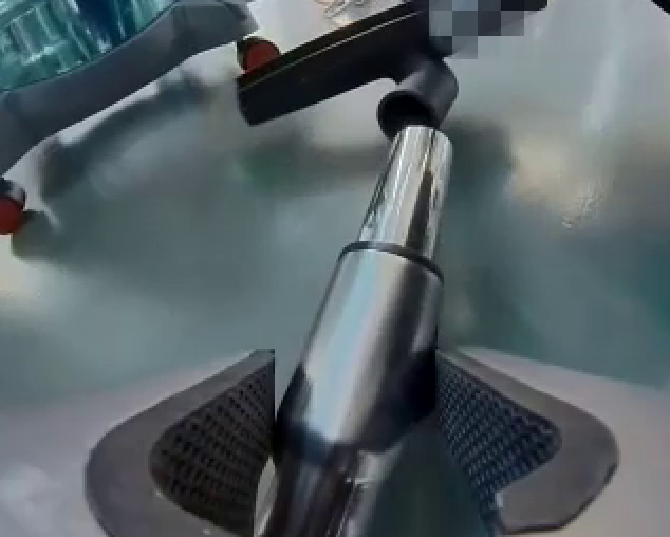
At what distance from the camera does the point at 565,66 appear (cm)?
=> Looks like 27.7 cm.
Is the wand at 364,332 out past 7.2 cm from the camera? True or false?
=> True.
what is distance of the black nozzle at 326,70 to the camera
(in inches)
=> I'd say 7.7 in.
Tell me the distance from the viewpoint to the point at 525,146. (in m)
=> That's 0.216 m.
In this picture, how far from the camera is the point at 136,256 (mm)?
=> The depth is 205 mm.
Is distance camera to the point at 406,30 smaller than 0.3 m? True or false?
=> True.
